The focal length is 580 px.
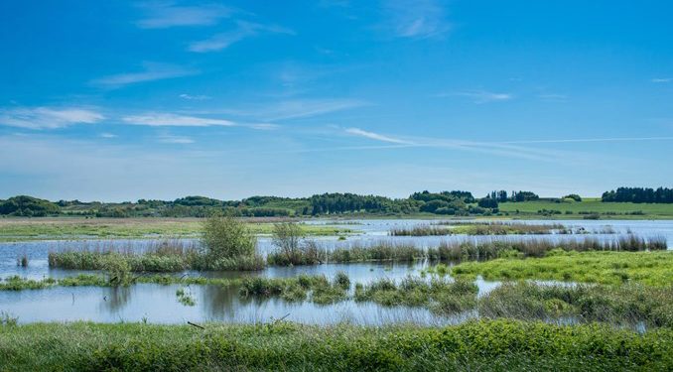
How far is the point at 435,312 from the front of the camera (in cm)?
2048

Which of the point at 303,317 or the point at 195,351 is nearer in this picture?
the point at 195,351

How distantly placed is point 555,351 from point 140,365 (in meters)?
8.28

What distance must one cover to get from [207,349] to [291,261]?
30.4m

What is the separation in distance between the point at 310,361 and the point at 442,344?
9.06 feet

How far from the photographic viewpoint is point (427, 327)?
48.6ft

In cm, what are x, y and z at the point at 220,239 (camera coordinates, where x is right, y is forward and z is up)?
(-809, 4025, -375)

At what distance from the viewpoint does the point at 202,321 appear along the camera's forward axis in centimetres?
2002

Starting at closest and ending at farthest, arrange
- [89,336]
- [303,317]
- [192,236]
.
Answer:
[89,336]
[303,317]
[192,236]

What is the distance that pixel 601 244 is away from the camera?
1866 inches

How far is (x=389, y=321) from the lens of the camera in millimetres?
16234

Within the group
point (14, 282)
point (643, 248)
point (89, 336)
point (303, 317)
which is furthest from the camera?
point (643, 248)

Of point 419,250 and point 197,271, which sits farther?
point 419,250

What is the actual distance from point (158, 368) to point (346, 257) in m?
32.5

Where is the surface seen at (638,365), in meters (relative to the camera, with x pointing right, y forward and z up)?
(5.54, 10.54, -3.29)

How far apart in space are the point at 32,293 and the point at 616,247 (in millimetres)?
42144

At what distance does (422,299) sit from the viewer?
78.7ft

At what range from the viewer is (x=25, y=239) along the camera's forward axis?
6806 centimetres

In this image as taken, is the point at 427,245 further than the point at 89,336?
Yes

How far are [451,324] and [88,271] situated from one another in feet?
103

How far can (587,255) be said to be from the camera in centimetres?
3869

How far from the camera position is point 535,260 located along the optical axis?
3591 centimetres

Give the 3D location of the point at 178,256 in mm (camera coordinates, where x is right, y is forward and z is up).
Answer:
(-11256, 40906, -5011)
